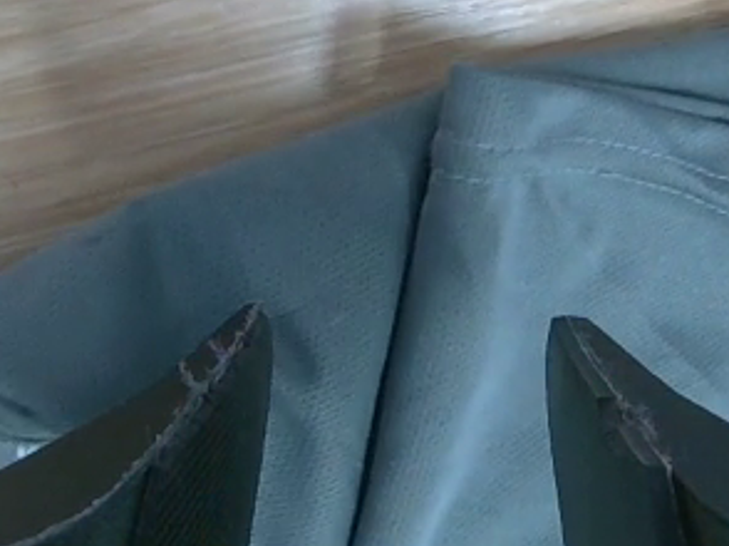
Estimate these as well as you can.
What's the z-distance of point (70, 447) from the camera, in m? Roughly is fine. Answer in a sentence.
The scene depth at point (70, 447) is 0.09 meters.
What's the z-distance of point (100, 450) from the camera, in m? Roughly is fine. Answer in a sentence.
The scene depth at point (100, 450) is 0.09 meters.
What's the z-distance of point (561, 326) from the camera, in m? Roughly is fine. Answer in a sentence.
The scene depth at point (561, 326) is 0.14 meters.
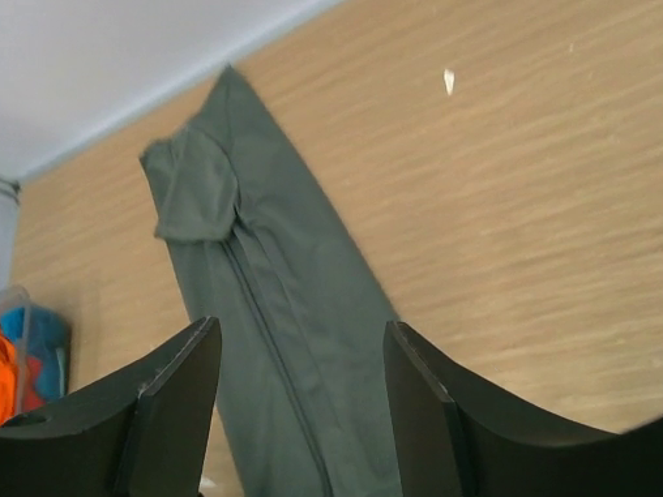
What's the z-distance of point (512, 180) from the camera, in m? Roughly is fine. Answer in a sentence.
The scene depth at point (512, 180) is 0.48 meters.
What's the z-distance of point (116, 388) from the camera, in m? Roughly is fine. Answer in a sentence.
The scene depth at point (116, 388) is 0.09 meters.
What's the z-distance of point (15, 154) from the camera, in m? Roughly is fine. Answer in a sentence.
The scene depth at point (15, 154) is 0.91 meters.
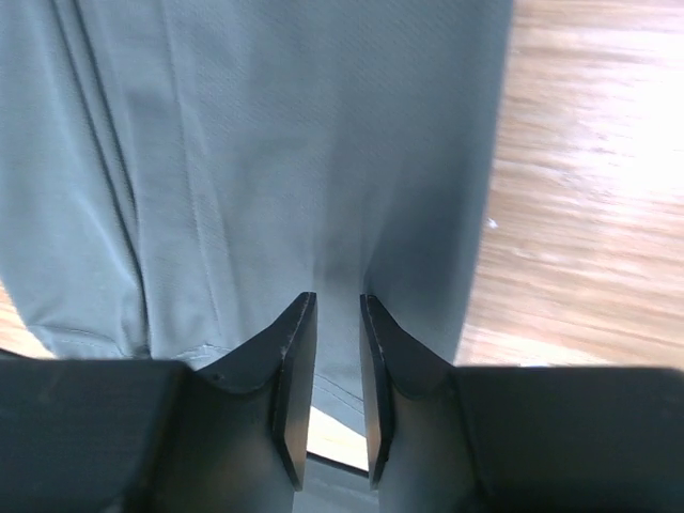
What's the z-distance of point (588, 346) from the camera, in m? Roughly is fine. Answer in a sentence.
The scene depth at point (588, 346) is 0.14 meters.
What's the z-distance of point (392, 202) from the camera, in m? Roughly is fine. Answer in a sentence.
The scene depth at point (392, 202) is 0.13 meters.
What's the z-distance of point (311, 55) from the camera, in m? Roughly is fine. Answer in a sentence.
The scene depth at point (311, 55) is 0.12 meters.
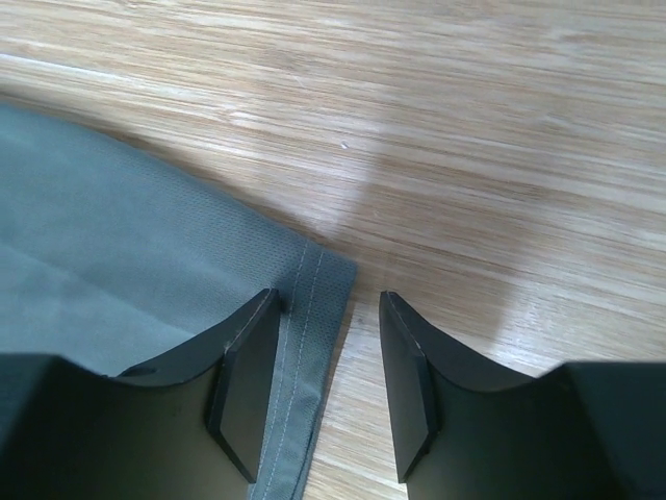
What's the z-distance of point (329, 226) from the camera, in m? Roughly is fine. Answer in a sentence.
The scene depth at point (329, 226) is 0.15 meters.
What's the z-distance of point (119, 309) from the camera, in m? Roughly is fine. Answer in a sentence.
The scene depth at point (119, 309) is 0.18 meters.
What's the z-distance of point (145, 344) from the camera, in m? Roughly is fine. Answer in a sentence.
The scene depth at point (145, 344) is 0.18 meters.
